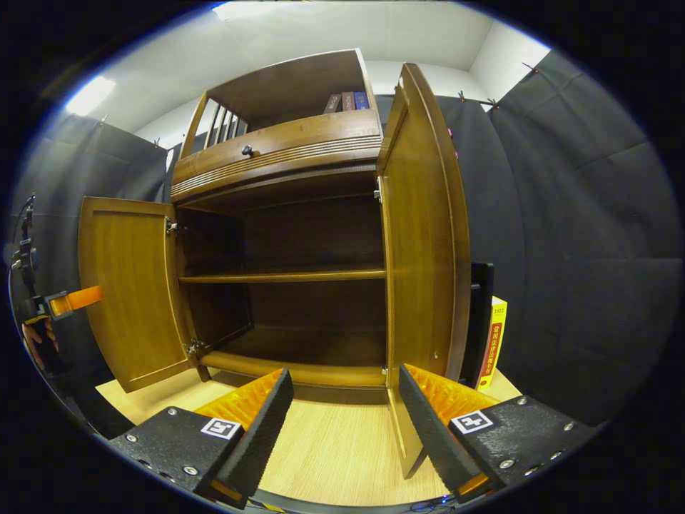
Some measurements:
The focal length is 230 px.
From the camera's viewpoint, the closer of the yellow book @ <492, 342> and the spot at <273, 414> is the spot at <273, 414>.
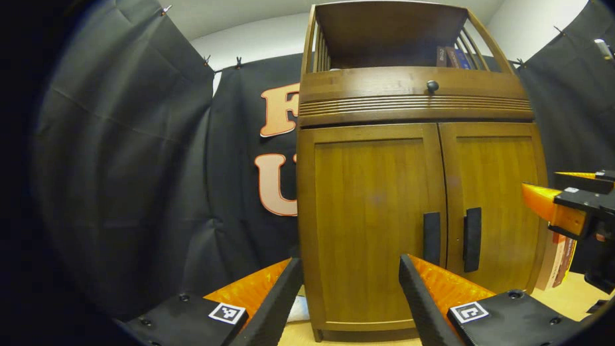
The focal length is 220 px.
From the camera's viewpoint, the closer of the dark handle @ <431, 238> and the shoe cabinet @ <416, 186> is the dark handle.
